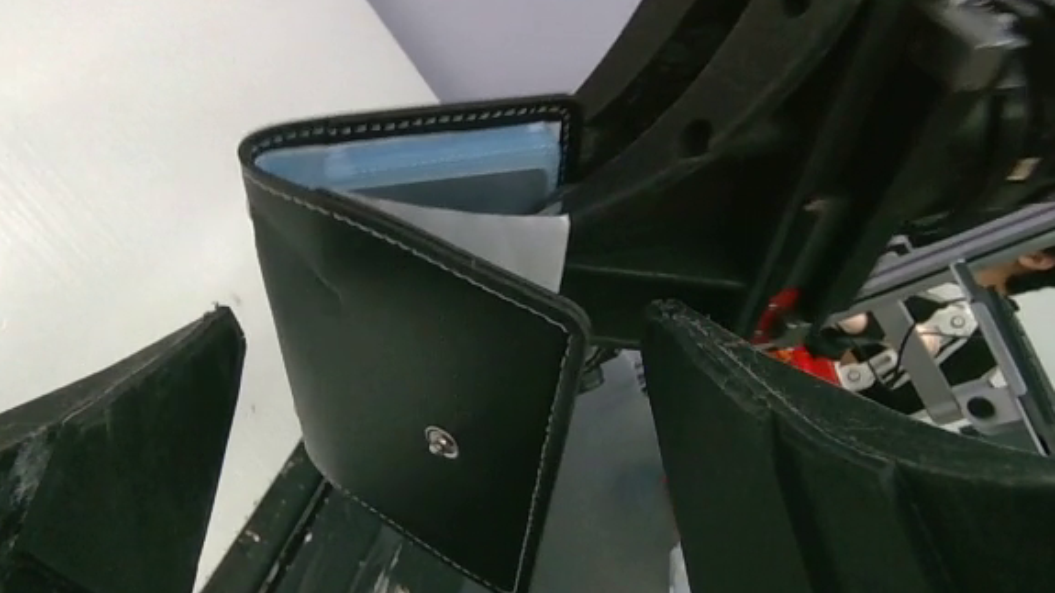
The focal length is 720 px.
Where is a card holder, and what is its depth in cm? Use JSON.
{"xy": [413, 256], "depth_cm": 11.9}
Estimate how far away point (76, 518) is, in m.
0.086
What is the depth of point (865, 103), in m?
0.141
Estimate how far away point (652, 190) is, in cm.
15.4
